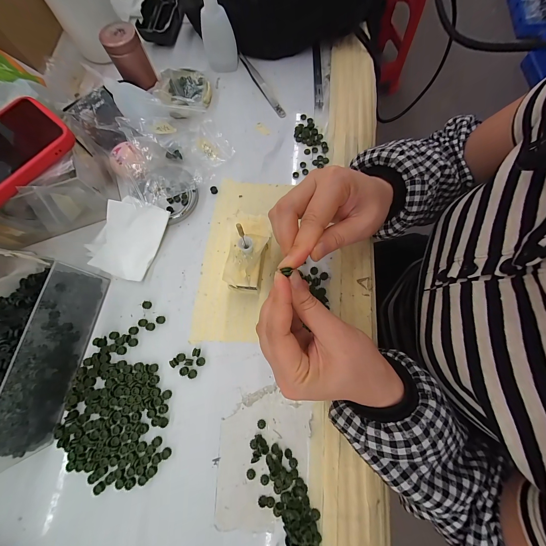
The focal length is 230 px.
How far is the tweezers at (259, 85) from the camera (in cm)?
33.4
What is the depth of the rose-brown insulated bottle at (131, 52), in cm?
31.0
